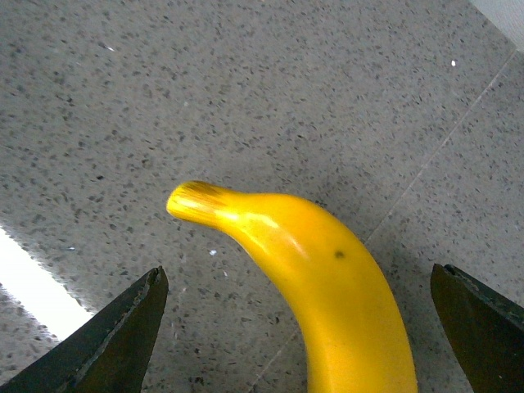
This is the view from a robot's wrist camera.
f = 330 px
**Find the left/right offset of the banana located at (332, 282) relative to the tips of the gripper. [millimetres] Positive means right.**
+16

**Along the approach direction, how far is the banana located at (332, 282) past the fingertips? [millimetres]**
8

